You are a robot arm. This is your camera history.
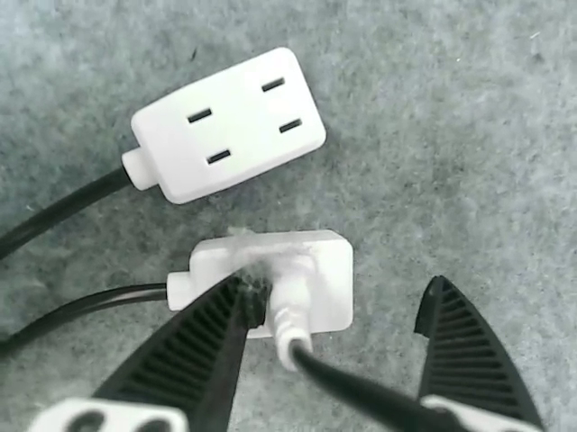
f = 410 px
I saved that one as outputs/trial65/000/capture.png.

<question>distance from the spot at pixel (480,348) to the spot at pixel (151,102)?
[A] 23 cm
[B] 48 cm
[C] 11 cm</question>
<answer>C</answer>
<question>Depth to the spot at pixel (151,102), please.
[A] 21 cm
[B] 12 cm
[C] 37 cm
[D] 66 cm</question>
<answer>B</answer>
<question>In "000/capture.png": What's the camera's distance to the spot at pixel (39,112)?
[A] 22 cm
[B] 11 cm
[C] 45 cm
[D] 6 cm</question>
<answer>B</answer>
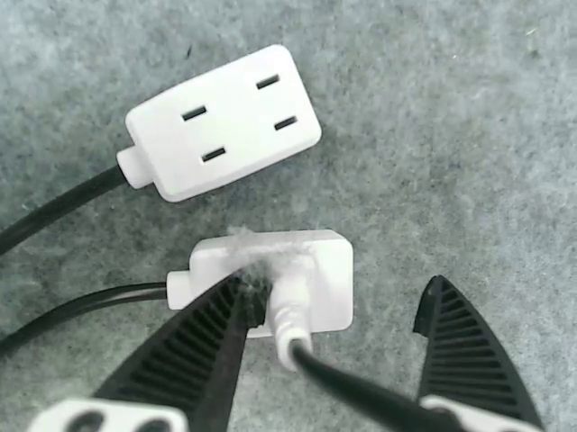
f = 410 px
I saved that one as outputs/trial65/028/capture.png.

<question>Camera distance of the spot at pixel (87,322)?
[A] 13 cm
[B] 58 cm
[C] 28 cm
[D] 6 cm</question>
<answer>A</answer>
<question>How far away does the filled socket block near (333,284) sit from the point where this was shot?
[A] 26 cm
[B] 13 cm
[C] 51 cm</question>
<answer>B</answer>
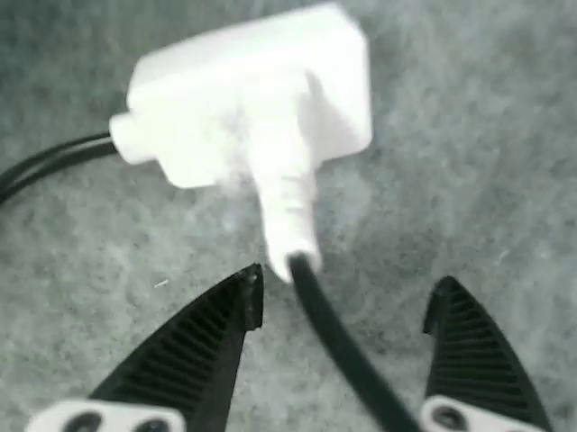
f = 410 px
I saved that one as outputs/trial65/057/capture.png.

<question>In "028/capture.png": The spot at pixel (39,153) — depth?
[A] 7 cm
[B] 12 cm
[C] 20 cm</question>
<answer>B</answer>
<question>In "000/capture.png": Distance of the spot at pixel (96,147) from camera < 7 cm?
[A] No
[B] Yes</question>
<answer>A</answer>
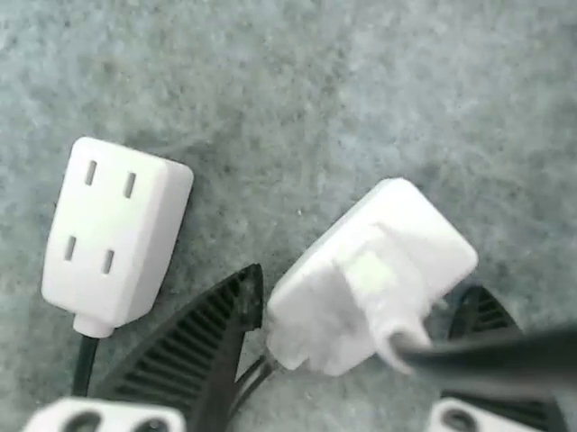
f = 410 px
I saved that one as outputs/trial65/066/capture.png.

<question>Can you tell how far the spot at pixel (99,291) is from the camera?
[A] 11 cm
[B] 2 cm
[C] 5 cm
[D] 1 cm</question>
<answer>A</answer>
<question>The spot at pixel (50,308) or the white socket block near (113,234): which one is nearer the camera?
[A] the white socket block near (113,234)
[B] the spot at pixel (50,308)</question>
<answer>A</answer>
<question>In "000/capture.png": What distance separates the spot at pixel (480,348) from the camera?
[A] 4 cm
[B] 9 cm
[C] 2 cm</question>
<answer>B</answer>
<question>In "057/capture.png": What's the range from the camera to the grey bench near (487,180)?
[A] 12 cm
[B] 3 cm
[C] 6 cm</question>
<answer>A</answer>
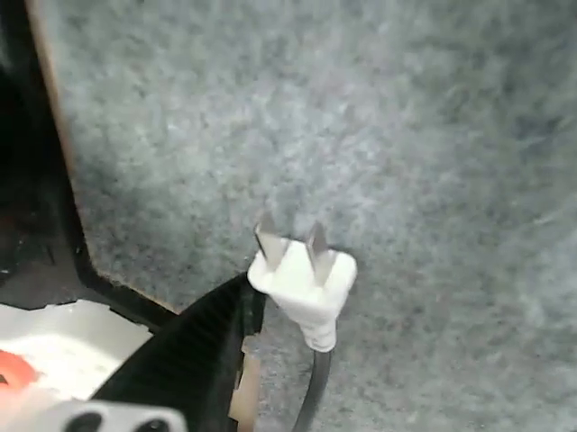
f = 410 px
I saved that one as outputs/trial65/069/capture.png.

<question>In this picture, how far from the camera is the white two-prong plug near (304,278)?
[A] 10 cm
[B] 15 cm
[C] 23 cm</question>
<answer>A</answer>
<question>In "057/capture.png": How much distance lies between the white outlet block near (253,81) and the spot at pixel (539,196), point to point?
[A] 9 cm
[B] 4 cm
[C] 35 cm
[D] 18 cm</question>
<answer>A</answer>
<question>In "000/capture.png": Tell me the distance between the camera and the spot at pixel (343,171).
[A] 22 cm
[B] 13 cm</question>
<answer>B</answer>
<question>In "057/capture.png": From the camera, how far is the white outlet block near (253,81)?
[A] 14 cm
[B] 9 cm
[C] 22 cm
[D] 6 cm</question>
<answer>B</answer>
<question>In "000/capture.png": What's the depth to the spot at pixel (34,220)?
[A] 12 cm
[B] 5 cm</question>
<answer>A</answer>
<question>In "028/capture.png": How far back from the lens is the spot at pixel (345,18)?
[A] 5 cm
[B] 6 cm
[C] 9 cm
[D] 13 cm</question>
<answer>D</answer>
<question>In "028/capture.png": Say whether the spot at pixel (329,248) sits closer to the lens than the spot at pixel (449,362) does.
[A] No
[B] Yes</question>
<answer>A</answer>
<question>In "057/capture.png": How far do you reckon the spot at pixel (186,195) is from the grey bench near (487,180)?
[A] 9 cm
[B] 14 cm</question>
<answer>A</answer>
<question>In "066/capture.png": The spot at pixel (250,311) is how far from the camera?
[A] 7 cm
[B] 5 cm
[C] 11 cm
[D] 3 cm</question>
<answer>C</answer>
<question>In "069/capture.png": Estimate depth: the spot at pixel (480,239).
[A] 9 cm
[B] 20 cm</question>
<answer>A</answer>
